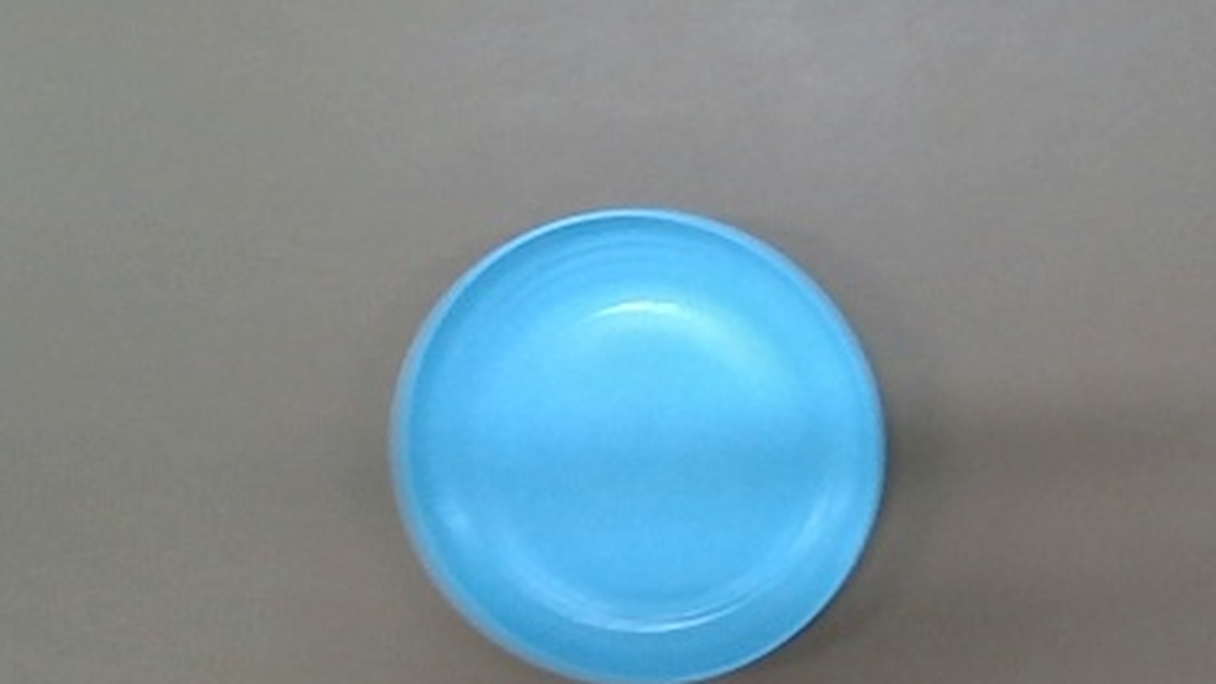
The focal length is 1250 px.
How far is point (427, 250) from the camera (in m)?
0.521
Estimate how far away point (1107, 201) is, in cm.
50.9
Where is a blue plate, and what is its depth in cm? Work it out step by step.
Pixel: (637, 427)
Endpoints: (391, 448), (882, 448)
Apparent span = 882 - 391 = 491 px
Actual span ≈ 19.9 cm
Depth = focal length * actual span / apparent span = 1250 * 19.9 / 491 = 50.7 cm
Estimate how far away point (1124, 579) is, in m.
0.536
